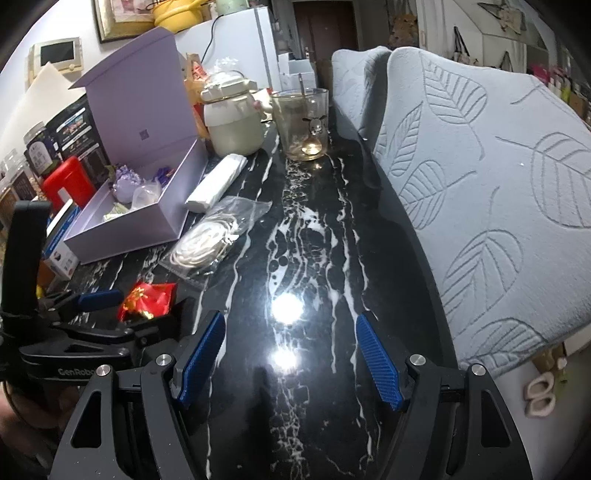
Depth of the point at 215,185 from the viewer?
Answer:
It's about 0.293 metres away.
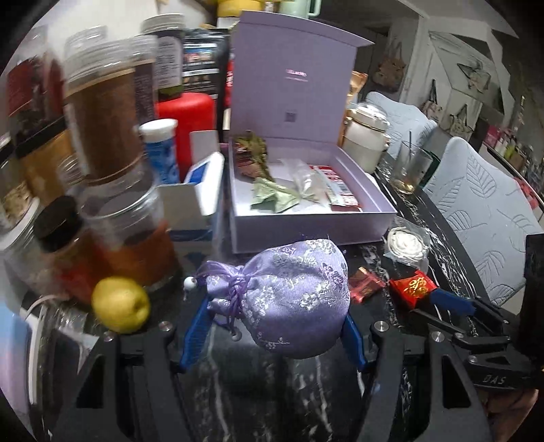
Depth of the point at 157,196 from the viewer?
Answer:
It's about 0.147 metres away.
